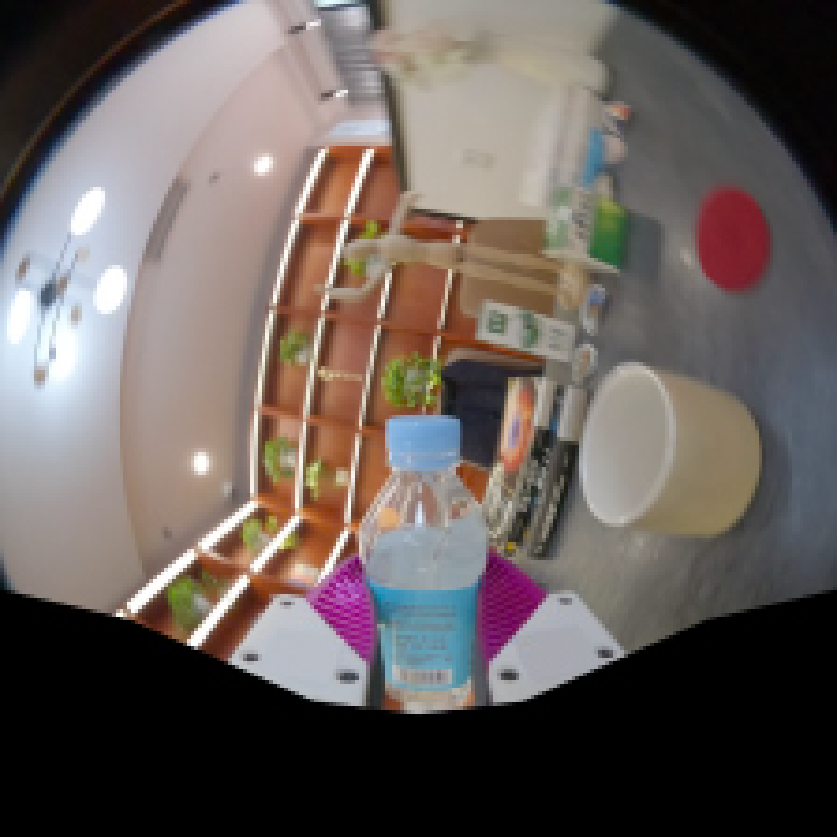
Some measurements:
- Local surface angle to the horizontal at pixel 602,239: 89°
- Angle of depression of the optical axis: 1°
